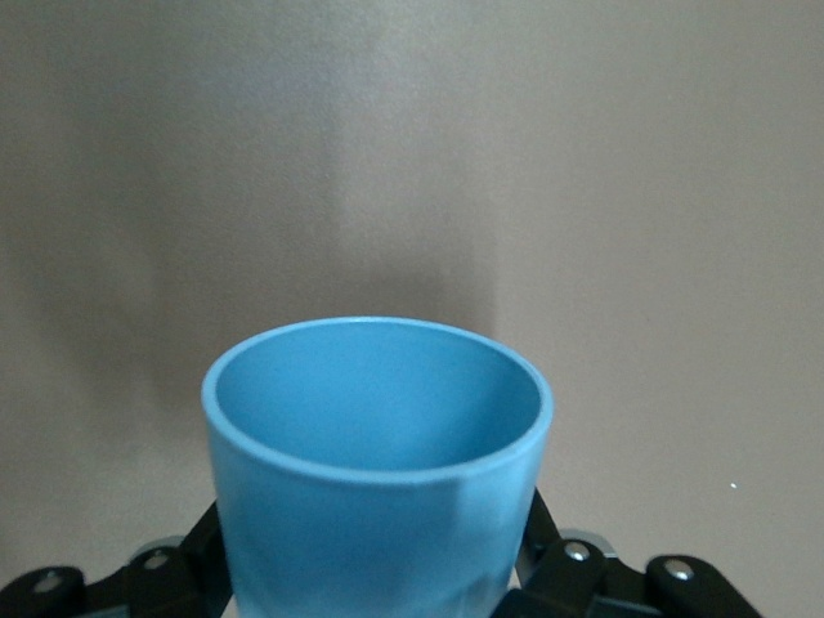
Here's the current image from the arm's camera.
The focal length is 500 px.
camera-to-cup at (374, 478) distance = 3.4 inches
